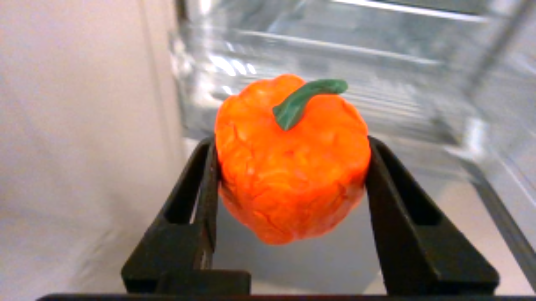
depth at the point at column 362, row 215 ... 71 cm
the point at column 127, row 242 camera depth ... 105 cm
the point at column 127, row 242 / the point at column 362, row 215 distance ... 89 cm
